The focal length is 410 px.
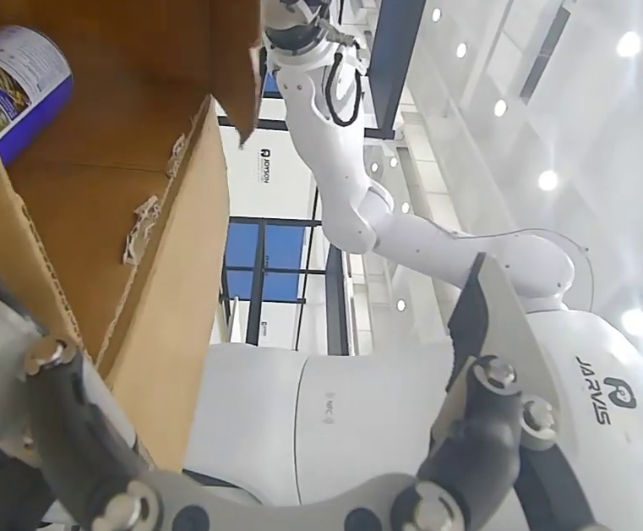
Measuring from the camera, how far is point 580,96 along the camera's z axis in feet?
14.015

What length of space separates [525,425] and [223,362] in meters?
0.522

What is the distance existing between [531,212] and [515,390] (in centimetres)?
573.8

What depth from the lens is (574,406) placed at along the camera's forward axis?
42.6cm

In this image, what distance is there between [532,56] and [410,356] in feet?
17.052

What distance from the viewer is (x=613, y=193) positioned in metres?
4.253

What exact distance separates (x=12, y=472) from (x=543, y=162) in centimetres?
560.7

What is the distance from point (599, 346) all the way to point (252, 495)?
430mm

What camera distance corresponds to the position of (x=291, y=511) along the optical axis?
0.202 ft

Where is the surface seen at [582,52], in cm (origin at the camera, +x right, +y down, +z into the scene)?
(265.2, -215.6, 411.7)

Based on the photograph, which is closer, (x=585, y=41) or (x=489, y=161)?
(x=585, y=41)

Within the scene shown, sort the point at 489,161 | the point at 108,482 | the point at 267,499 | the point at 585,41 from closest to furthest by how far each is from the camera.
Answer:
the point at 108,482, the point at 267,499, the point at 585,41, the point at 489,161

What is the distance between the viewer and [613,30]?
379.4 cm

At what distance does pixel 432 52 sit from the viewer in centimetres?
575.0

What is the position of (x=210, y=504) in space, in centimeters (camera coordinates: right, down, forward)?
(-1.7, 3.6, 6.1)

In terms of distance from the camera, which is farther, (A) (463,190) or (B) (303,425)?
(A) (463,190)

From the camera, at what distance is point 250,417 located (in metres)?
0.506

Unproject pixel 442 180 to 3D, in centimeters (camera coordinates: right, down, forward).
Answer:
(179.5, -126.7, 615.7)

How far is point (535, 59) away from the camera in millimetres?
4573

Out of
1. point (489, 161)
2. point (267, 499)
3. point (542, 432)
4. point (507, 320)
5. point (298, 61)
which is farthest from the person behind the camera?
point (489, 161)

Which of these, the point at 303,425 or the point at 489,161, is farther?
the point at 489,161

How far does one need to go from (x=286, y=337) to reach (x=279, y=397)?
442.6 cm

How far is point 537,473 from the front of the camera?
0.080 meters
